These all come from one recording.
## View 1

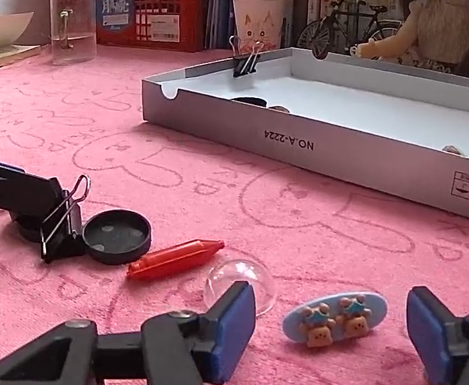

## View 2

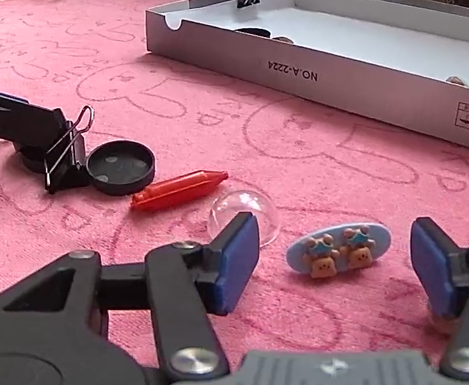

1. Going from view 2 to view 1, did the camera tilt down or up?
up
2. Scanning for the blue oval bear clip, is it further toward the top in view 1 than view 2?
no
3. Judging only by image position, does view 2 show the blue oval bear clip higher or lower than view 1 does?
higher
